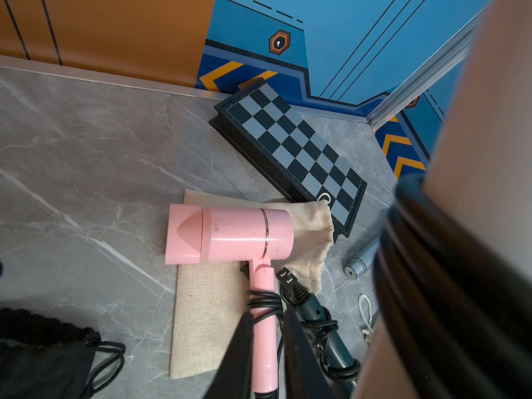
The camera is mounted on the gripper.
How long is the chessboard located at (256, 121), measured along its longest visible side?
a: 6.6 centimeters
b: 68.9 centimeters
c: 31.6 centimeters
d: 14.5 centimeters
c
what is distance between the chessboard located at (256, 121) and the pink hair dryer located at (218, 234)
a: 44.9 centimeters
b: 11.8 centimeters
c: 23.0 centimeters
c
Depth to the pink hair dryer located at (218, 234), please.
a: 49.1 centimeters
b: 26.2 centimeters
b
